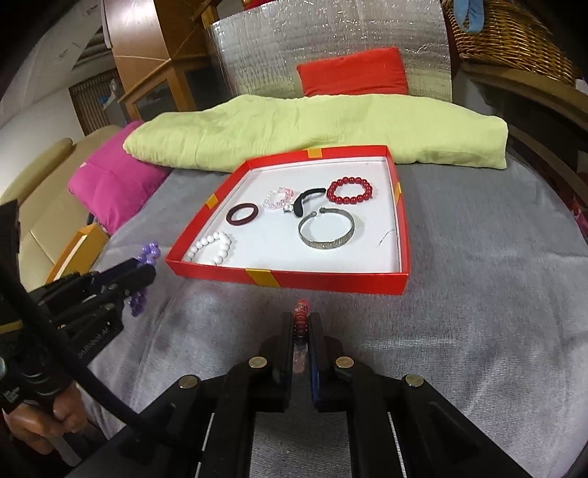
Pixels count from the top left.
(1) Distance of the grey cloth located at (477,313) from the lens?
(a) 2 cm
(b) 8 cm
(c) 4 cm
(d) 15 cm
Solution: (d)
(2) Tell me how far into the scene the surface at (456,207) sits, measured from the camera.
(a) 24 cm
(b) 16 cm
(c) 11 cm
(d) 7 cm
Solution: (a)
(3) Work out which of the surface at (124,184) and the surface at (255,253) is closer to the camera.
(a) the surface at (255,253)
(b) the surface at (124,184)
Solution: (a)
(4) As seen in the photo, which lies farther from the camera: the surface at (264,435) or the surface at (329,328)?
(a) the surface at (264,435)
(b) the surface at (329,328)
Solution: (b)
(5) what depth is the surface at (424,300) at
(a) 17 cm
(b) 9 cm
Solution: (a)
